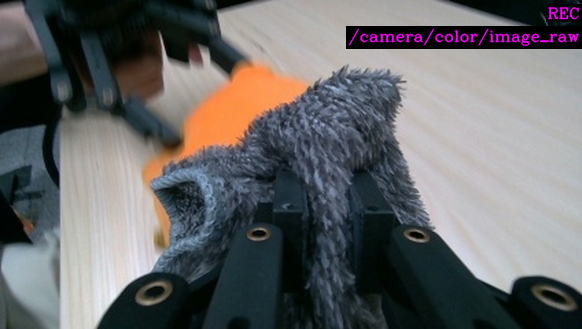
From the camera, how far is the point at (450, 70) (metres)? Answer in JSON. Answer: {"estimate_m": 0.352}
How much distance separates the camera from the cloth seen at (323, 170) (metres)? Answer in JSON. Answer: {"estimate_m": 0.079}
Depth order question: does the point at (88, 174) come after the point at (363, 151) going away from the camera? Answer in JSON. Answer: {"estimate": true}
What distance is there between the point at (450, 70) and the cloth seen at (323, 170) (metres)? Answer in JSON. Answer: {"estimate_m": 0.346}
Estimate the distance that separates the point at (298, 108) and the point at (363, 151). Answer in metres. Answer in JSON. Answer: {"estimate_m": 0.022}
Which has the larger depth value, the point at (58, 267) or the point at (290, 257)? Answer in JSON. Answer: {"estimate": "point at (58, 267)"}
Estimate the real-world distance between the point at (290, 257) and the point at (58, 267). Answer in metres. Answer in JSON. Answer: {"estimate_m": 0.333}
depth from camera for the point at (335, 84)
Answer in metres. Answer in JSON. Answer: {"estimate_m": 0.091}
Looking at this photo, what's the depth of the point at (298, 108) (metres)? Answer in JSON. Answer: {"estimate_m": 0.086}
